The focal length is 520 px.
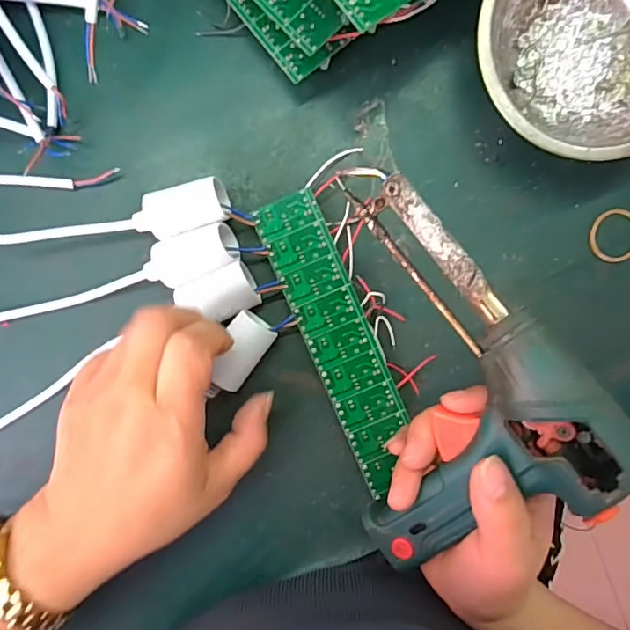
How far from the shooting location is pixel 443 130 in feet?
1.044

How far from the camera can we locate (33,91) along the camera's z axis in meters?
0.320

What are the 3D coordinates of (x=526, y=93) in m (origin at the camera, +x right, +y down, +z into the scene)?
(0.129, -0.134, 0.316)

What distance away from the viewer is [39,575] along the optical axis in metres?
0.238

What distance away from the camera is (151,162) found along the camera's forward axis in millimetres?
323

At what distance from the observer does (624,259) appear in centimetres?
31.4

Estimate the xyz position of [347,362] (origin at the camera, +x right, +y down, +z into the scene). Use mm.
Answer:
(20, 29, 307)

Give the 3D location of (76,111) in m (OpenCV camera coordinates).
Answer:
(-0.142, -0.120, 0.322)

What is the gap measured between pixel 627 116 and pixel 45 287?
1.199 feet

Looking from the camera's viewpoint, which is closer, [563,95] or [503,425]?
[503,425]

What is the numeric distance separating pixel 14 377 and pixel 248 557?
18.3 cm

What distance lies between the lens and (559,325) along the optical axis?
1.039ft

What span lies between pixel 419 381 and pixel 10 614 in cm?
23.9

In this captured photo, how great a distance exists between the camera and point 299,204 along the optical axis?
1.006 feet

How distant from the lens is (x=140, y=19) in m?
0.320

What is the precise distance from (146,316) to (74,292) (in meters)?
0.104

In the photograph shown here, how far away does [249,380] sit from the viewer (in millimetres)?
314

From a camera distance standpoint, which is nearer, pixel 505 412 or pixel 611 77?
pixel 505 412

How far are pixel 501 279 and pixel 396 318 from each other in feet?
0.233

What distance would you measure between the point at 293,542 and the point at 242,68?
11.63 inches

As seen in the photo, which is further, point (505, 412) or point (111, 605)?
point (111, 605)
